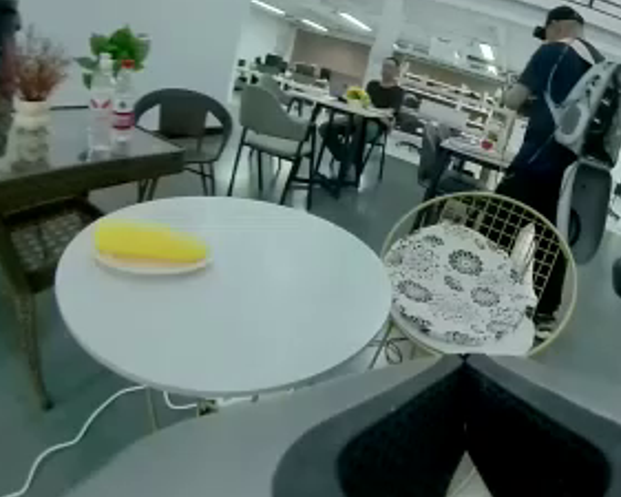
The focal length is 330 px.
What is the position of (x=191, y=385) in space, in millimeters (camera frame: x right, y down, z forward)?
(-122, 133, 347)

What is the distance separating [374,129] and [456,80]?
2112 millimetres

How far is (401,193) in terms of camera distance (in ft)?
10.588

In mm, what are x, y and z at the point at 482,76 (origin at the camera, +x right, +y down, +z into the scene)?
(2252, -2433, 3807)

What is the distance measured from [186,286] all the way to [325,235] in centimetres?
29.7

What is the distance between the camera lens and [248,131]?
227.3 cm

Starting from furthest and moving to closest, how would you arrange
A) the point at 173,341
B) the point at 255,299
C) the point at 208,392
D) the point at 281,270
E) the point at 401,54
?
1. the point at 401,54
2. the point at 281,270
3. the point at 255,299
4. the point at 173,341
5. the point at 208,392

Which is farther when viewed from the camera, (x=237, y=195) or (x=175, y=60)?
(x=175, y=60)

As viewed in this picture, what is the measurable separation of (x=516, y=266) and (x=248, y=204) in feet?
2.448

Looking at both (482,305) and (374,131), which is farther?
(374,131)

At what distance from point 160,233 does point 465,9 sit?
15.114 feet

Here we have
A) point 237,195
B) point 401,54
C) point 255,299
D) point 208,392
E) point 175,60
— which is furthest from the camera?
point 401,54

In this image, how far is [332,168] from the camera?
10.738 feet

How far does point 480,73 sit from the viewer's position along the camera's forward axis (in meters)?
3.808

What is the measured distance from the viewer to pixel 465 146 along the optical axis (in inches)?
75.29

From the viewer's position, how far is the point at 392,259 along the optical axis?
934mm

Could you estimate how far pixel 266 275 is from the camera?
1.778 ft

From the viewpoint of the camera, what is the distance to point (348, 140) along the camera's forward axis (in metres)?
2.940

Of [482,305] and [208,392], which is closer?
[208,392]

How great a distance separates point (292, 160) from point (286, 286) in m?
1.730

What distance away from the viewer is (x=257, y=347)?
406mm

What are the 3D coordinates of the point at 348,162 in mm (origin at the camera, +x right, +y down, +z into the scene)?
(313, -779, 3016)

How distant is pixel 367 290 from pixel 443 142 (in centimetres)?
172.9
